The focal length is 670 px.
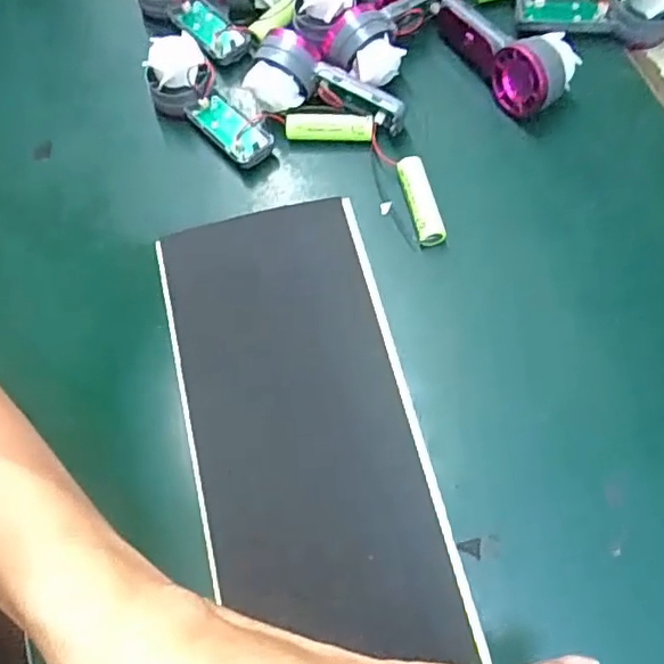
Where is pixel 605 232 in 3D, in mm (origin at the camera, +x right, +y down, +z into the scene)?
(149, -54, 359)

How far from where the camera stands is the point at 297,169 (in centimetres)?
38.7

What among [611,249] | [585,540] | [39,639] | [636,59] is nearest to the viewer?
[39,639]

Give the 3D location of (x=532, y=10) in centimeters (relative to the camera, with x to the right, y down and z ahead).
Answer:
(12.1, -19.3, 39.5)

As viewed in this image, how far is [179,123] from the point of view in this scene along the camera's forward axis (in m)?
0.395

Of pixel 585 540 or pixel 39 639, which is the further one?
pixel 585 540

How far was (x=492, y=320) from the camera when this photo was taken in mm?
349

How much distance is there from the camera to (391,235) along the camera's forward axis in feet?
1.198

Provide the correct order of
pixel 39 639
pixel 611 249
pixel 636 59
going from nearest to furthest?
1. pixel 39 639
2. pixel 611 249
3. pixel 636 59

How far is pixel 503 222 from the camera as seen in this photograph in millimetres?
369

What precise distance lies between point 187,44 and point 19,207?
0.441 feet

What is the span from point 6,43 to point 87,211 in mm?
159

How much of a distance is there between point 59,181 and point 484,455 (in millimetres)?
287

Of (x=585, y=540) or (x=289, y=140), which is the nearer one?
(x=585, y=540)

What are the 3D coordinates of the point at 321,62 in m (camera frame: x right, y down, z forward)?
(-0.006, -0.152, 0.372)

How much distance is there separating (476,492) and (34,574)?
185 mm

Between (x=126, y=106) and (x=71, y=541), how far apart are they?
276mm

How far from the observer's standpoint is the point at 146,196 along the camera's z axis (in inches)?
15.19

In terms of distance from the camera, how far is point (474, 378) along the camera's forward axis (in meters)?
0.335

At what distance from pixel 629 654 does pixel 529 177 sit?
0.243 m

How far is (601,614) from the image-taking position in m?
0.285

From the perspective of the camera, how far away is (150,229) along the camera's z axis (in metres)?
0.374

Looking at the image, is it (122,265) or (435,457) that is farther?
(122,265)
